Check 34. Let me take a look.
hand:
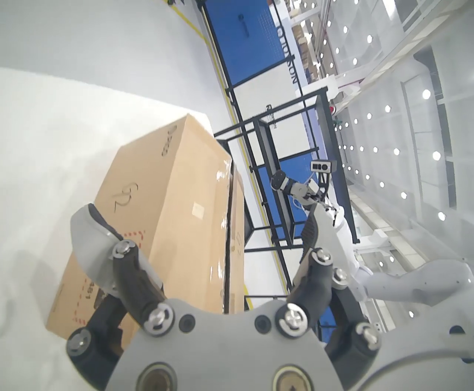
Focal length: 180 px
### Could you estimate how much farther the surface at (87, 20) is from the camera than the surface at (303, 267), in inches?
33.8 inches

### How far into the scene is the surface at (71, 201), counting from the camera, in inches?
9.7 inches

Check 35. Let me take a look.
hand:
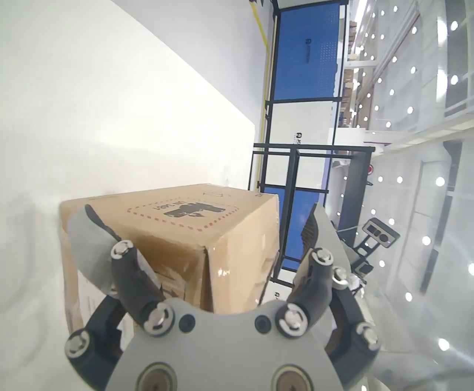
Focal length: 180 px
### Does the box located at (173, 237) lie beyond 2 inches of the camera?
yes

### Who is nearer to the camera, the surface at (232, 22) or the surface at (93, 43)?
the surface at (93, 43)

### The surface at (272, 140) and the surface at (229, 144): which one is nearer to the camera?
the surface at (229, 144)

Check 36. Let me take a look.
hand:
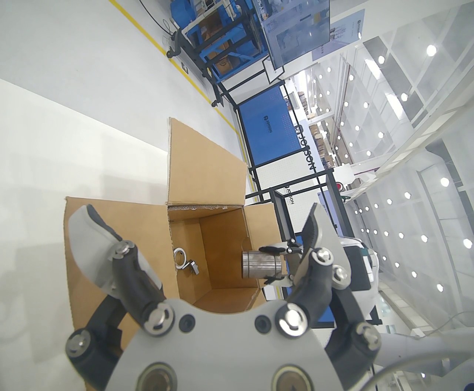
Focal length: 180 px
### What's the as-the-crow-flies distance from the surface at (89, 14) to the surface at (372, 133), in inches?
208.2 inches

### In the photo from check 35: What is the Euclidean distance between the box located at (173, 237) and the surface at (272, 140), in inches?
125.1 inches

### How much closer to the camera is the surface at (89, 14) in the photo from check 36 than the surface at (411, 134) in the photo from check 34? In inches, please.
90.7 inches

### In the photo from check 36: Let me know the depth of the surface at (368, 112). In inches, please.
152.1 inches

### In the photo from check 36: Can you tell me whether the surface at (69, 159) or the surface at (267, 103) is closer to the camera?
the surface at (69, 159)

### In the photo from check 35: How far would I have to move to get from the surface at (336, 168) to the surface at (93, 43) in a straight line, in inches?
139.2 inches

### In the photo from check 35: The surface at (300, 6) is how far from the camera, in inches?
98.2 inches

